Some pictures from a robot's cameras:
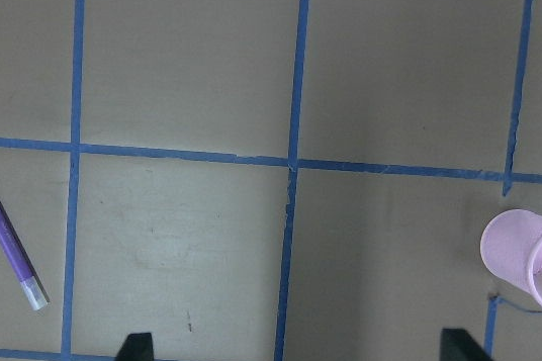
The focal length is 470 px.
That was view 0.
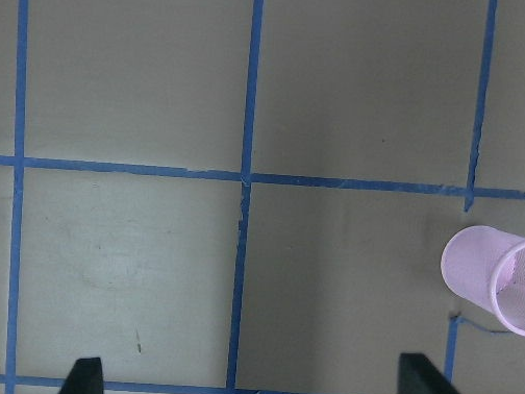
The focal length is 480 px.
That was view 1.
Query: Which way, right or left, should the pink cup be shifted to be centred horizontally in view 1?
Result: left
